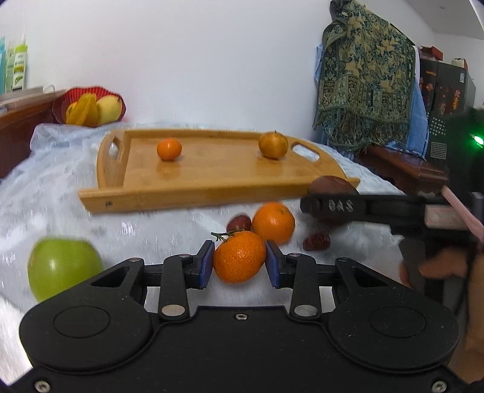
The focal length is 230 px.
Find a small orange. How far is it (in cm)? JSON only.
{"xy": [273, 223], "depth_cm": 20.3}
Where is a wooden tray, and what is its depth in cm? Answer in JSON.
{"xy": [220, 167], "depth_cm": 33.2}
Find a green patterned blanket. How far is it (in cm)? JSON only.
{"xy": [367, 81], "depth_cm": 74.8}
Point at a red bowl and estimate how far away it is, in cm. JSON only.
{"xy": [71, 96], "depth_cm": 47.1}
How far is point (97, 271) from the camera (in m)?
0.11
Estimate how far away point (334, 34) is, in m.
0.67
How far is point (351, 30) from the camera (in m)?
0.65
